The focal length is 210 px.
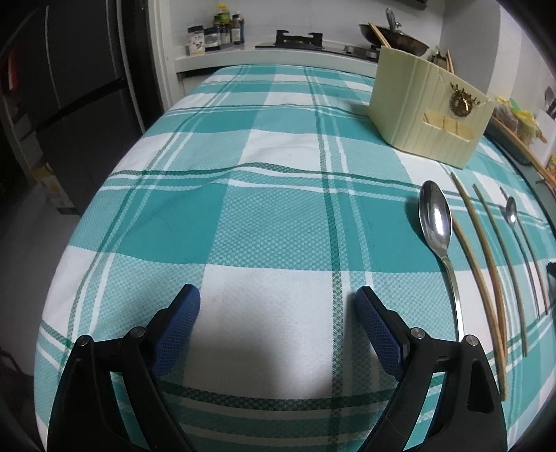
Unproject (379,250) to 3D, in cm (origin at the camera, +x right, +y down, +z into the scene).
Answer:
(7.2, 1.4, 13.6)

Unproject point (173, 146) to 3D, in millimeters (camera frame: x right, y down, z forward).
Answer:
(-116, -96, 211)

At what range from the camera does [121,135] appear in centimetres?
60.0

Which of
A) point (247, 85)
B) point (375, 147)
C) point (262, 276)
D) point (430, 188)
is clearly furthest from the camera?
point (247, 85)

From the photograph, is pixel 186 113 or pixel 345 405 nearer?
pixel 345 405

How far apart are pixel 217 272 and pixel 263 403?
8.0cm

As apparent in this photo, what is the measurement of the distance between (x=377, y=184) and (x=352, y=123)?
0.132m

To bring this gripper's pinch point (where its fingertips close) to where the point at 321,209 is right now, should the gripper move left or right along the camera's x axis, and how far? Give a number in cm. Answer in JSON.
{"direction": "right", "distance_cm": 3.4}

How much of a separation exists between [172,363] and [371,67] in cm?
75.2

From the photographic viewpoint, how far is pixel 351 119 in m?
0.264

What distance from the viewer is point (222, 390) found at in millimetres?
83

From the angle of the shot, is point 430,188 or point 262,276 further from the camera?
point 430,188

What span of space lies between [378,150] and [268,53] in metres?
0.506

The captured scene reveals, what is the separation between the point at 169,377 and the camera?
8.3 centimetres

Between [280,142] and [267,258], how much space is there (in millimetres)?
136

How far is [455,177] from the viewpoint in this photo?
0.196 m

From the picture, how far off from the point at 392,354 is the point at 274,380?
58 mm

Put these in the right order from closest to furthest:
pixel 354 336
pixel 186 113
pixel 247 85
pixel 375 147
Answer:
pixel 354 336
pixel 375 147
pixel 186 113
pixel 247 85

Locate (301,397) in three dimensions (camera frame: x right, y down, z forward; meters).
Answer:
(0.013, 0.082, 0.082)

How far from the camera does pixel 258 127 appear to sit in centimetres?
23.2

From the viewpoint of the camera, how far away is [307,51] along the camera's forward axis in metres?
0.465

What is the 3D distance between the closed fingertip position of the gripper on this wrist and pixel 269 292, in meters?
0.013

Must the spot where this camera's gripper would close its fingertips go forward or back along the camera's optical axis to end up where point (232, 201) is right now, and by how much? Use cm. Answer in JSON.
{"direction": "forward", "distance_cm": 2.7}

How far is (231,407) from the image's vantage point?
7.7 cm

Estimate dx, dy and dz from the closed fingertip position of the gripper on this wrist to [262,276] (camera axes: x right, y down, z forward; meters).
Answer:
(-0.008, -0.008, -0.007)

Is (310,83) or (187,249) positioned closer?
(187,249)

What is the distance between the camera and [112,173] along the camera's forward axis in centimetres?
18.6
